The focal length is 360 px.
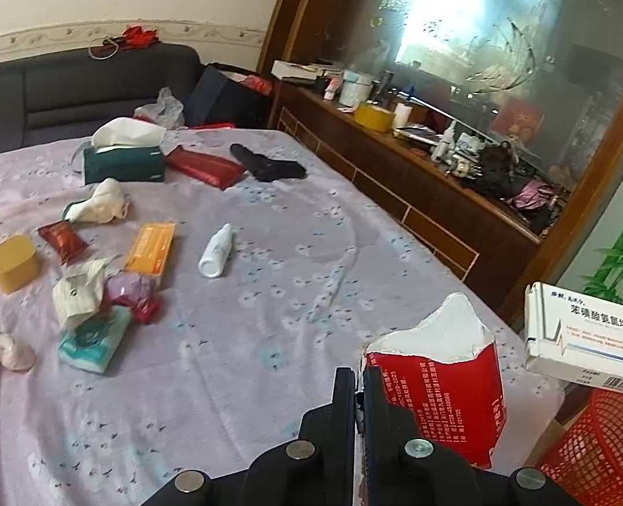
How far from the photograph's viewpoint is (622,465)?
1.119 ft

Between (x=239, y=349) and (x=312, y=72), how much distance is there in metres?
1.110

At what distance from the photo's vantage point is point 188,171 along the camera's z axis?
624 mm

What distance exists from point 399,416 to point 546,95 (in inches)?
35.17

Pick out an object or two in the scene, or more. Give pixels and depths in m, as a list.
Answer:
- table (245, 363): 0.340 m
- white medicine box (603, 342): 0.139 m
- red basket (608, 451): 0.270 m
- torn red carton (439, 391): 0.116 m

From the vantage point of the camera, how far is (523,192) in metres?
0.668

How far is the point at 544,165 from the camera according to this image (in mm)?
704

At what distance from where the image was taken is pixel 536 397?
1.230ft

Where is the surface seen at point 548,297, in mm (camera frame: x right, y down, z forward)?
(129, 22, 164)

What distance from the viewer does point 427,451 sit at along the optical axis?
69 mm

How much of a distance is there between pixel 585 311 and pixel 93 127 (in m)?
1.639

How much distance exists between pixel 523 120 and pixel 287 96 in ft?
3.005

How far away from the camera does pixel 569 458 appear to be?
0.342 metres

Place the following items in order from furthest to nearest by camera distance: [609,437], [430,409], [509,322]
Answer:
[509,322], [609,437], [430,409]

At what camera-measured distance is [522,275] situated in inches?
25.92

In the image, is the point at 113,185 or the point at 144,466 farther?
the point at 113,185

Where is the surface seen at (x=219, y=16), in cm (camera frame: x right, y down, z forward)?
(-51.2, -121.5, 150.6)

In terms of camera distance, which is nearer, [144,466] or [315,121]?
[144,466]
